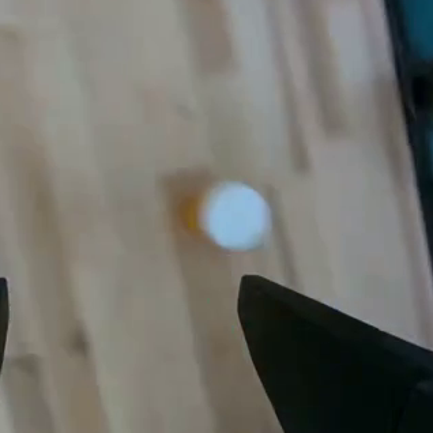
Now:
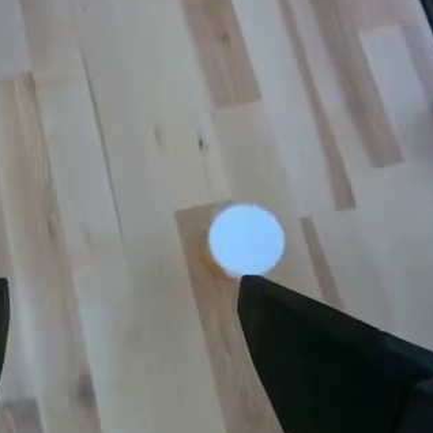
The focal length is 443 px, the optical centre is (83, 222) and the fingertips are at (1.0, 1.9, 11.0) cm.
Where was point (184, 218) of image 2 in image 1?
[164, 181]
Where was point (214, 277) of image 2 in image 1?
[192, 237]
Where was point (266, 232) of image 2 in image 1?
[253, 213]
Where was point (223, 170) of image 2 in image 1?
[203, 136]
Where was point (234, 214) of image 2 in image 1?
[227, 194]
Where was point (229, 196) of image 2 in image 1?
[206, 162]
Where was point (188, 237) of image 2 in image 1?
[168, 199]
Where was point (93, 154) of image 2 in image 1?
[80, 116]
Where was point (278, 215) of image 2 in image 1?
[258, 191]
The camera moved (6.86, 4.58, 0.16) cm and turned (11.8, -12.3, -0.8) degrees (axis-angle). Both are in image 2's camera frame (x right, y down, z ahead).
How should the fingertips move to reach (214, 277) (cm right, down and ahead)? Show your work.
In image 1: (192, 237)
Lens distortion: small
Without the rotation = (192, 237) rotated by (-11.8, 12.3, 0.8) degrees = (305, 338)
Parallax in x = 305 - 214 = 91 px
Pixels from centre = 305 - 83 = 222 px
Depth = (focal length * move right - pixels from centre * move ahead) / parallax = (443 * 6.86 - 222 * 0.16) / 91 = (3038.98 - 35.52) / 91 = 3003.46 / 91 = 33.0 cm
Right of the camera = (x - centre x) * depth / focal length = (214 - 83) * 33.0 / 443 = 9.8 cm
Down from the camera = (y - centre y) * depth / focal length = (277 - 222) * 33.0 / 443 = 4.1 cm
From the fingertips = (right, down, depth) - fingertips = (9.8, 4.1, 33.0) - (1.0, 1.9, 11.0) = (8.8, 2.2, 22.0) cm
Between the fingers? no
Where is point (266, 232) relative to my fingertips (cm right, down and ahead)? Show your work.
In image 1: (253, 213)
Lens distortion: small
Without the rotation = (253, 213) rotated by (-11.8, 12.3, 0.8) degrees = (378, 313)
Parallax in x = 378 - 266 = 112 px
Pixels from centre = 378 - 83 = 295 px
Depth = (focal length * move right - pixels from centre * move ahead) / parallax = (443 * 6.86 - 295 * 0.16) / 112 = (3038.98 - 47.2) / 112 = 2991.78 / 112 = 26.7 cm
Right of the camera = (x - centre x) * depth / focal length = (266 - 83) * 26.7 / 443 = 11.0 cm
Down from the camera = (y - centre y) * depth / focal length = (232 - 222) * 26.7 / 443 = 0.6 cm
From the fingertips = (right, down, depth) - fingertips = (11.0, 0.6, 26.7) - (1.0, 1.9, 11.0) = (10.0, -1.3, 15.7) cm
Between the fingers? no
